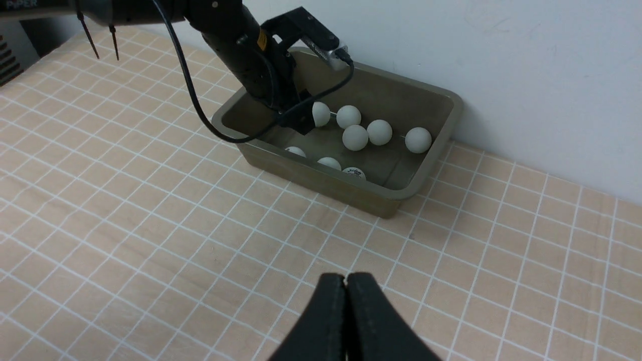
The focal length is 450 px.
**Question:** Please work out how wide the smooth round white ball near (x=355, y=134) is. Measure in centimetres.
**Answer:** around 4.0 centimetres

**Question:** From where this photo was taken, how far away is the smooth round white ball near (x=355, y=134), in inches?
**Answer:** around 27.3 inches

